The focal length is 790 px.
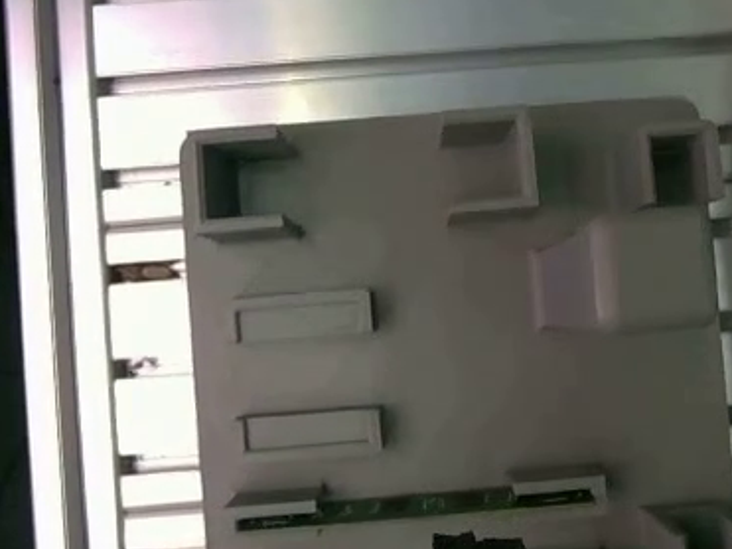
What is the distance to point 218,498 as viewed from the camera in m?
0.32

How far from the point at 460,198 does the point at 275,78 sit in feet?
0.31

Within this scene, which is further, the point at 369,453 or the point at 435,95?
the point at 435,95

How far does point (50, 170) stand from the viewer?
34.1 centimetres

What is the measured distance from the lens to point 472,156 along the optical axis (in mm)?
319

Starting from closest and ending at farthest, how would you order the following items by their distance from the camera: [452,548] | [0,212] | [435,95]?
[452,548]
[435,95]
[0,212]

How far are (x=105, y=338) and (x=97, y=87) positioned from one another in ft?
0.35

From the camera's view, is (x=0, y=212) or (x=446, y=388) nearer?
(x=446, y=388)

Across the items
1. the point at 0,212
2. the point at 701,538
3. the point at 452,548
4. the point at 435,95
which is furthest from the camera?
the point at 0,212

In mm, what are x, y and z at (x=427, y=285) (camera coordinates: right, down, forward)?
(25, 4, 319)

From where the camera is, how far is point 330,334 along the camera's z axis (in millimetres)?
315

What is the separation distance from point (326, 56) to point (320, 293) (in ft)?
0.34

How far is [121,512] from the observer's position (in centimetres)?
33.4

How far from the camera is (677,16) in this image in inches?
12.80

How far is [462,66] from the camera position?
330mm

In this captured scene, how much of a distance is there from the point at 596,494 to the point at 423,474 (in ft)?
0.23

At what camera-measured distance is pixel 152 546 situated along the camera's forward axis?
332 millimetres

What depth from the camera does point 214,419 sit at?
323 mm

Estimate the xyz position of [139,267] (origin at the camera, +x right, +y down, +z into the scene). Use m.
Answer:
(-0.095, -0.003, 0.339)

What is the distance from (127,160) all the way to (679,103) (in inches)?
9.21

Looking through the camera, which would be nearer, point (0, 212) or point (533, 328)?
point (533, 328)

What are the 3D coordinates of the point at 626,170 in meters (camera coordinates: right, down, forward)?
(0.101, -0.040, 0.296)

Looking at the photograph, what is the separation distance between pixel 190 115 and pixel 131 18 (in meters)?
0.05
